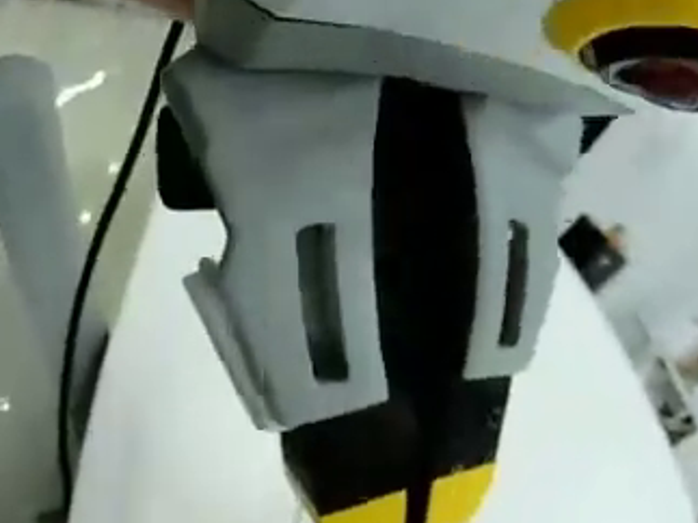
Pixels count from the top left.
Who's closer to the camera, the point at (167, 336) or the point at (245, 349)? Tell me briefly.
Looks like the point at (245, 349).
How much more distant from the viewpoint is the point at (586, 502) than the point at (351, 193)? Tell me briefly.
Around 352 millimetres deeper.
Does the point at (7, 517) or the point at (534, 176) sit farther from the camera? Tell me briefly.
The point at (7, 517), I'd say.
please estimate depth for the point at (336, 232)
Tell me briefly.
Around 77 millimetres.
how far away is the point at (351, 193) from the point at (586, 502)
Tell me briefly.
Somewhere around 527 millimetres.
